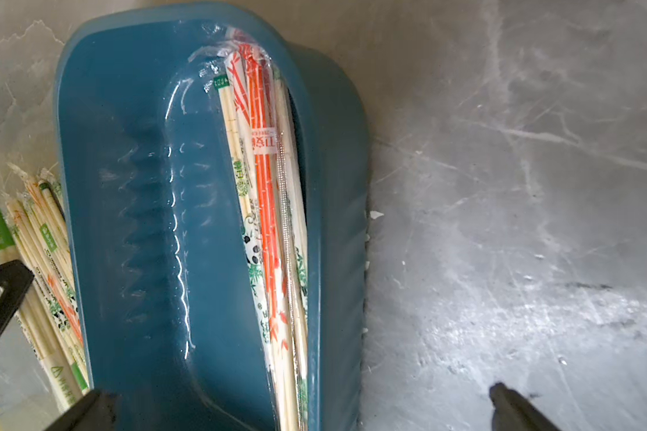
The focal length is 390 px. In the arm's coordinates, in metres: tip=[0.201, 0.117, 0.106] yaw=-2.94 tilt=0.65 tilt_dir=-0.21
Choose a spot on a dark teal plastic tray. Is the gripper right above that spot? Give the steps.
Dark teal plastic tray: at (167, 311)
Spot straight below the gripper: (421, 262)
Offset right in the image ≈ -0.163 m
Offset up in the image ≈ -0.068 m
Image right, in the arm's axes = (cos(yaw), sin(yaw)) = (cos(-2.94), sin(-2.94)) = (-0.980, -0.200)
Image up, in the arm's axes = (-sin(yaw), cos(yaw)) = (0.200, -0.980)
Move = offset right · image right + offset up · image up = -0.163 · (-0.980, -0.200) + (-0.068) · (0.200, -0.980) = (0.146, 0.099) m
Goal = tip + move = (0.201, 0.117) + (0.146, 0.099) = (0.347, 0.216) m
Distance to move = √(0.146² + 0.099²) = 0.176 m
Lined up (within 0.02 m)? 0.176 ≥ 0.02, so no
